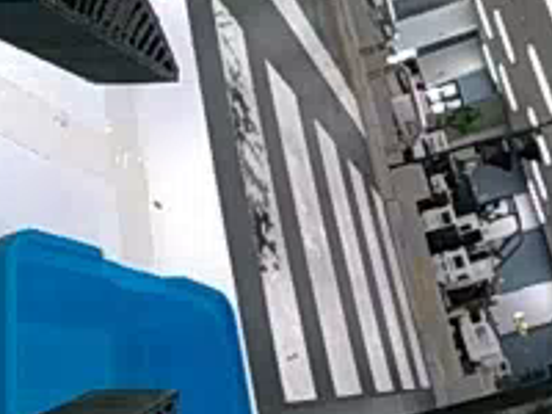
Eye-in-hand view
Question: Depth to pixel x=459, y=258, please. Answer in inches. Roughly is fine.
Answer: 343 inches

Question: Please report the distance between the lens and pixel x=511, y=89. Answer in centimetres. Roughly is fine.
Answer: 760 centimetres

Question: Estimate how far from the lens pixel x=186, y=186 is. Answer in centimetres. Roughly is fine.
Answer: 69 centimetres

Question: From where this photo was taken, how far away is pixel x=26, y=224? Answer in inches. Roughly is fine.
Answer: 18 inches

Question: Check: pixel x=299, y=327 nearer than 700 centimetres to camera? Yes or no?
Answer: yes

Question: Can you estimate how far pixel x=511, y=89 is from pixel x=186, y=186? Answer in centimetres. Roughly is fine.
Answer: 777 centimetres

